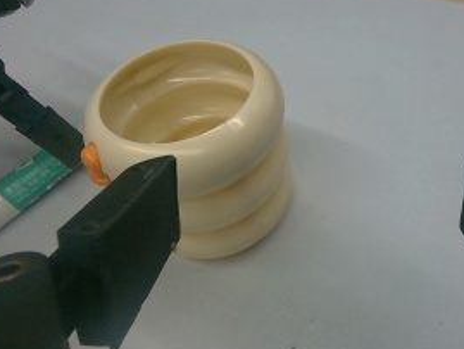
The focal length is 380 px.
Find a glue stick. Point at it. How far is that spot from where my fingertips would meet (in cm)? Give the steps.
Where the fingertips would meet: at (315, 175), depth ≈ 11.2 cm
Glue stick: at (6, 199), depth ≈ 24.9 cm
Ahead = object depth − fingertip depth = 24.9 − 11.2 = 13.7 cm
Right of the fingertips ≈ -19.6 cm
Down from the fingertips ≈ 2.4 cm
Straight-line distance = √(ahead² + right² + down²) = √(13.7² + (-19.6)² + 2.4²) = 24.0 cm
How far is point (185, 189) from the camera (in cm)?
16.9
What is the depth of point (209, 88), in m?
0.230
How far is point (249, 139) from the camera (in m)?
0.170
